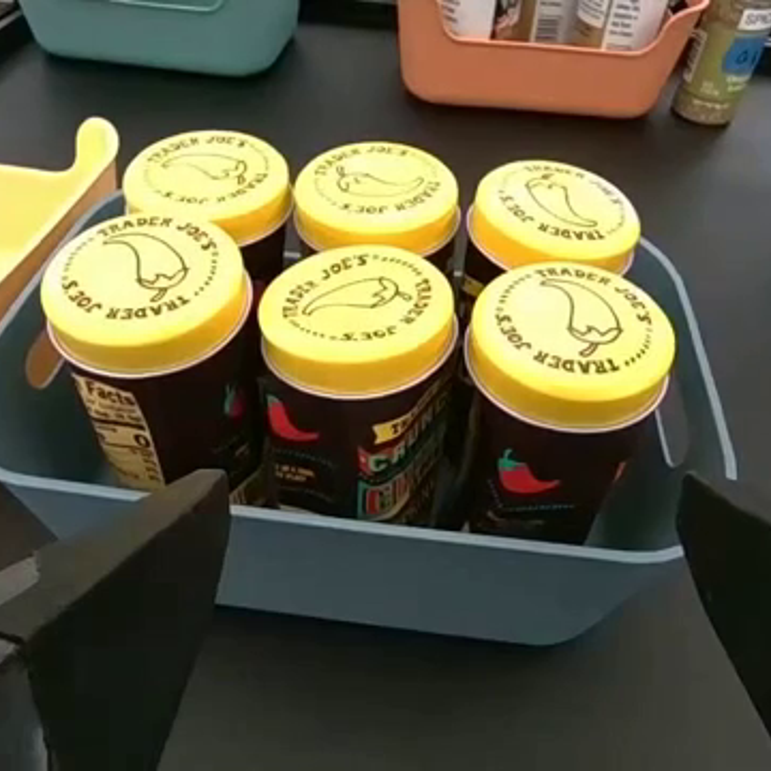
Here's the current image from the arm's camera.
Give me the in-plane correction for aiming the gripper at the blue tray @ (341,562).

left: 2.3 cm, down: 4.7 cm

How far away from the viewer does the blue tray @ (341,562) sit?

18.0 cm

